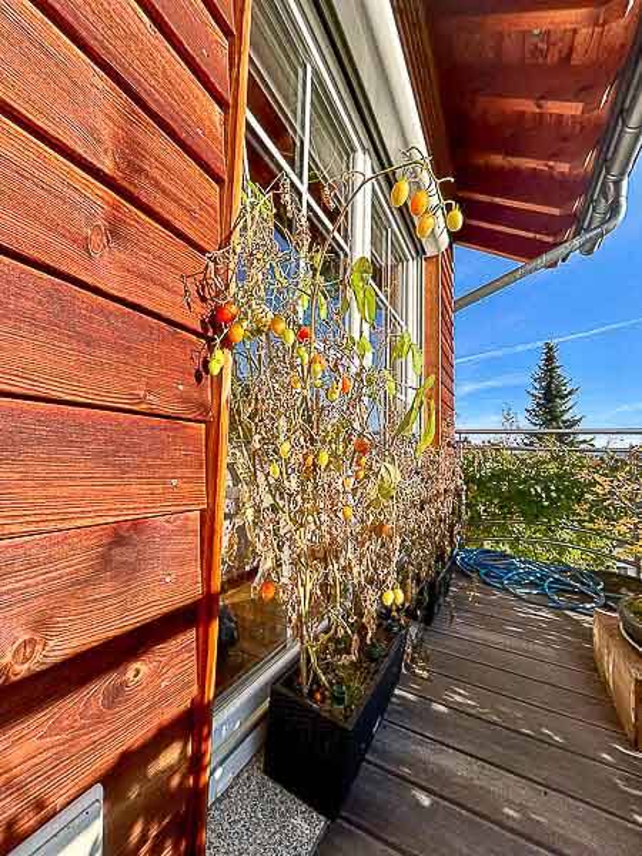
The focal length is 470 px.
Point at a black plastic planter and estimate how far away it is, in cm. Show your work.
Location: (325, 738)
Opposite edges: (283, 786), (405, 632)
Span in pixels = sqrt((405 - 283)**2 + (786 - 632)**2) = 196 px
Actual span ~ 47.7 cm
Distance = focal length * actual span / span in pixels = 470 * 47.7 / 196 = 114.4 cm
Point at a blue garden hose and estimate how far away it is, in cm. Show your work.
Location: (534, 579)
Opposite edges: (455, 557), (605, 599)
Span in pixels = sqrt((605 - 455)**2 + (599 - 557)**2) = 156 px
Actual span ~ 89.6 cm
Distance = focal length * actual span / span in pixels = 470 * 89.6 / 156 = 269.9 cm
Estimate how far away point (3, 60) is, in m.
0.67
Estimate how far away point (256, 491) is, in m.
1.14
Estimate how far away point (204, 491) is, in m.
0.91
